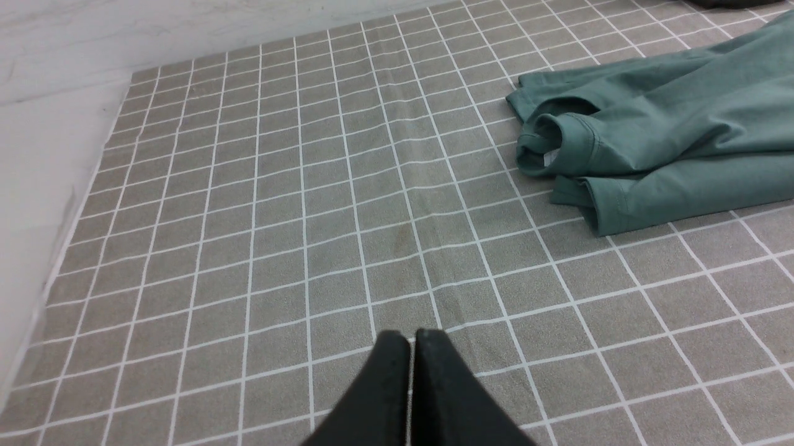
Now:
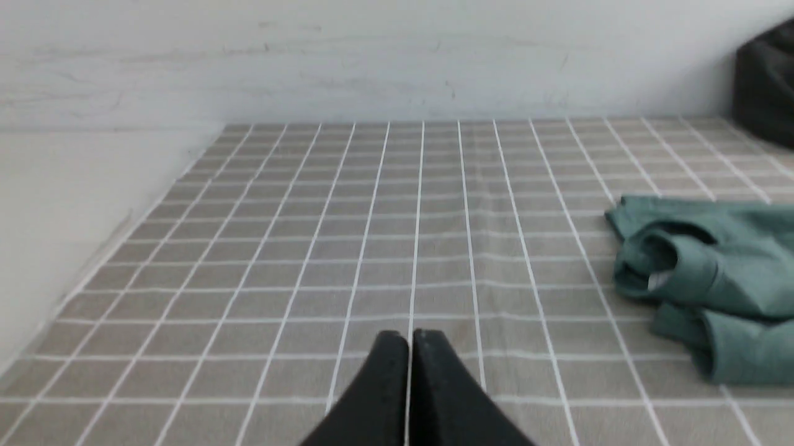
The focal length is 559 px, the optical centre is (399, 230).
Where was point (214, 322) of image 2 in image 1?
[190, 275]
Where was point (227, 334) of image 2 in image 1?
[205, 282]
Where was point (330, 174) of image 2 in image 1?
[251, 108]
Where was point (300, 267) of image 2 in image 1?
[251, 209]
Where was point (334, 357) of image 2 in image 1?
[302, 283]
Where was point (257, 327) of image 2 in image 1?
[229, 271]
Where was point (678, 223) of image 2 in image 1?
[565, 99]
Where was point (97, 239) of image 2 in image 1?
[51, 222]
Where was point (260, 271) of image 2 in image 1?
[216, 219]
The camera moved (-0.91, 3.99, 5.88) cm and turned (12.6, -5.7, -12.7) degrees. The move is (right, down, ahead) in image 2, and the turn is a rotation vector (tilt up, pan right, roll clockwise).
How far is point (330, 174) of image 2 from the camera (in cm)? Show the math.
Match in image 1: (251, 108)
Lens distortion: small
Without the rotation = (251, 108) rotated by (-12.6, 5.7, 12.7) degrees = (328, 211)
Shift in y = 211 - 174 = 37 px
Pixels from centre = 211 - 230 = -19 px
Depth = (focal length × move down - pixels from centre × move ahead) / shift = (559 × 3.99 - (-19) × 5.88) / 37 = (2230.41 - (-111.72)) / 37 = 2342.13 / 37 = 63.3 cm
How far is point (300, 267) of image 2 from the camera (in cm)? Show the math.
Match in image 1: (251, 209)
Lens distortion: small
Without the rotation = (251, 209) rotated by (-12.6, 5.7, 12.7) degrees = (302, 305)
Shift in y = 305 - 267 = 38 px
Pixels from centre = 305 - 230 = 75 px
Depth = (focal length × move down - pixels from centre × move ahead) / shift = (559 × 3.99 - 75 × 5.88) / 38 = (2230.41 - 441) / 38 = 1789.41 / 38 = 47.1 cm
